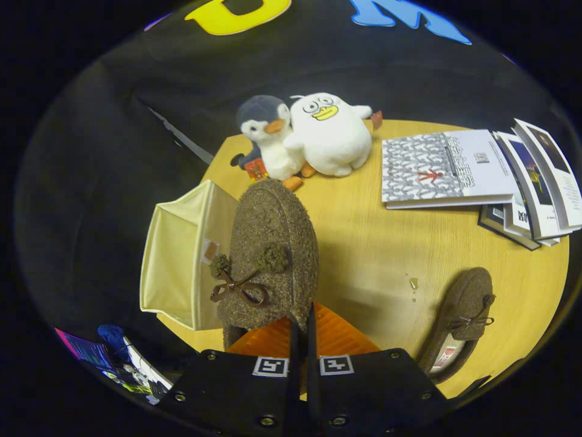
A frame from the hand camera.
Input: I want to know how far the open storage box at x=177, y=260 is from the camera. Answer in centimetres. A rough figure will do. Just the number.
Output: 37
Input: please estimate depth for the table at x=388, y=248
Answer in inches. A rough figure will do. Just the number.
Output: 12
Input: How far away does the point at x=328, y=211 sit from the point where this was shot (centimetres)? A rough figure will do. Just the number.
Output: 38
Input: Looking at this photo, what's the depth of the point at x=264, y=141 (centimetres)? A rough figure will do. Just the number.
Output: 33
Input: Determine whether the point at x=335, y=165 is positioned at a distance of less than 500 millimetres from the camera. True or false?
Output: true
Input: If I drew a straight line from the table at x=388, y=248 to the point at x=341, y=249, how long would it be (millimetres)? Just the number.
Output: 84
